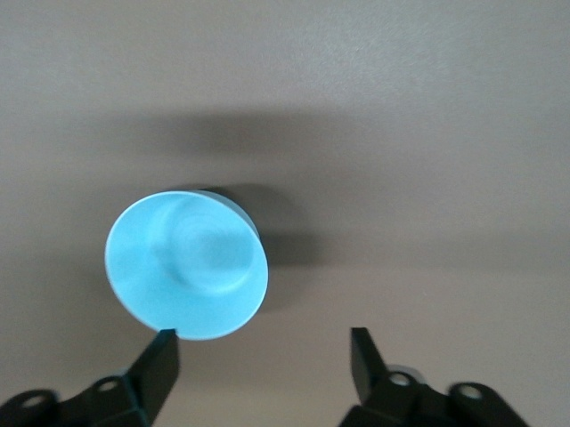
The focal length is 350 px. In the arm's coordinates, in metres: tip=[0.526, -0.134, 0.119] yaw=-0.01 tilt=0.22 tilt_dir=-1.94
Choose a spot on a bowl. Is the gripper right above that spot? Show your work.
Bowl: pixel (187, 264)
Going straight down, the gripper lands at: (285, 233)
Offset right in the image ≈ -0.087 m
Offset up in the image ≈ -0.029 m
Image right, in the arm's axes = (cos(yaw), sin(yaw)) = (cos(-0.01), sin(-0.01)) = (1.000, -0.010)
Image up, in the arm's axes = (-sin(yaw), cos(yaw)) = (0.010, 1.000)
Move = offset right * image right + offset up * image up = -0.087 * (1.000, -0.010) + (-0.029) * (0.010, 1.000) = (-0.087, -0.028) m
New position = tip + move = (0.526, -0.134) + (-0.087, -0.028) = (0.439, -0.162) m
Distance to move = sqrt((-0.087)^2 + (-0.028)^2) = 0.091 m
Lined up (within 0.02 m)? 0.091 >= 0.02, so no
